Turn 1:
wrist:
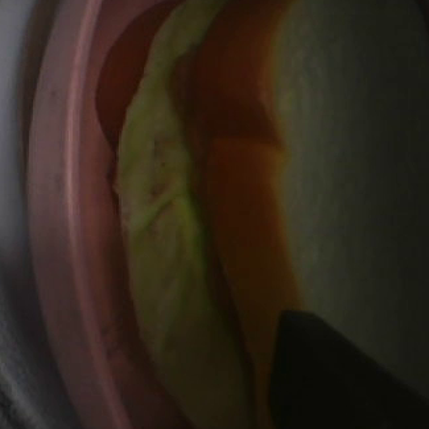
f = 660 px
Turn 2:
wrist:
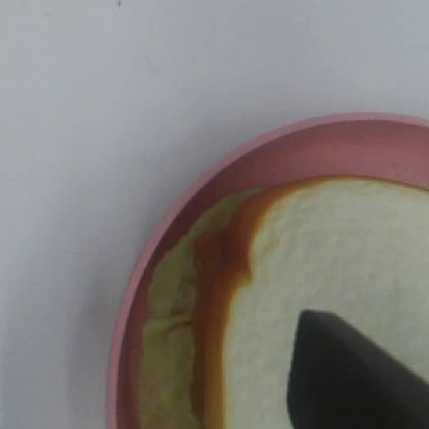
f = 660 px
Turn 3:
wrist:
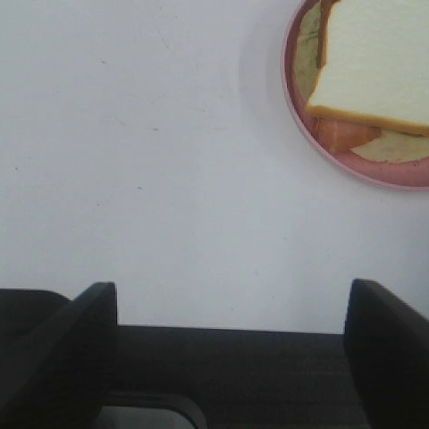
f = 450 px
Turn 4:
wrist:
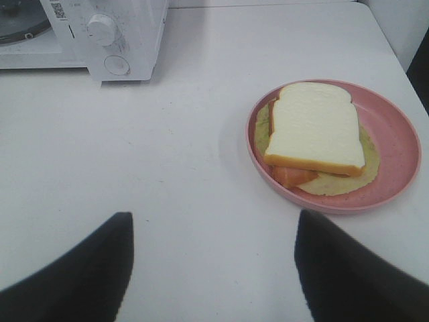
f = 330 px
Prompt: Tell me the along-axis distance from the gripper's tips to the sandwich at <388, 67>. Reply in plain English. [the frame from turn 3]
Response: The approach depth from the fingertips to the sandwich at <388, 67> is about 25.1cm.

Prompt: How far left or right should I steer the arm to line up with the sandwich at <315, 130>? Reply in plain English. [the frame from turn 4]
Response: The side offset from the fingertips to the sandwich at <315, 130> works out to 12.4cm right.

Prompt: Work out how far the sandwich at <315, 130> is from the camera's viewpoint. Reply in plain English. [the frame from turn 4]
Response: The range from the camera to the sandwich at <315, 130> is 39.4cm.

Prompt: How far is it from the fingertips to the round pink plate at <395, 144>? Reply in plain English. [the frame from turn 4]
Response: Straight-line range from the fingertips to the round pink plate at <395, 144>: 38.7cm.

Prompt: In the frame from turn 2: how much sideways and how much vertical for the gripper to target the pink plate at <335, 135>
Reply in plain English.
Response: Lining the jaws up with the pink plate at <335, 135> requires a translation of 8.6cm right and 0.1cm up.

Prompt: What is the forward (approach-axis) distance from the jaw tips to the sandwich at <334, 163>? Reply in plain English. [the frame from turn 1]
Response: Looking down the gripper's axis, the fingertips are behind the sandwich at <334, 163> by 5.3cm.

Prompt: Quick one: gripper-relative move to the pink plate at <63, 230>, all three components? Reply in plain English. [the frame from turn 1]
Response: To land the fingertips on the pink plate at <63, 230>, translate the gripper 1.1cm left, 1.9cm up and 1.6cm forward.

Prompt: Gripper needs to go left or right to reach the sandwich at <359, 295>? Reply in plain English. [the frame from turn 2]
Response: Relative to the end effector, the sandwich at <359, 295> falls on the right.

